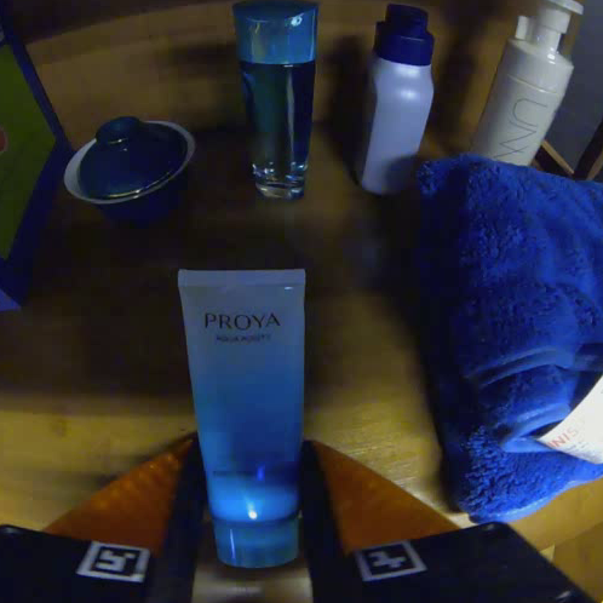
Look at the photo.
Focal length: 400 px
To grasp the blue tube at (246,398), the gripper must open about 3.3 cm.
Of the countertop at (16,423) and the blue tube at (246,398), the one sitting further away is the countertop.
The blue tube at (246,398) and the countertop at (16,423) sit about 16.2 cm from each other.
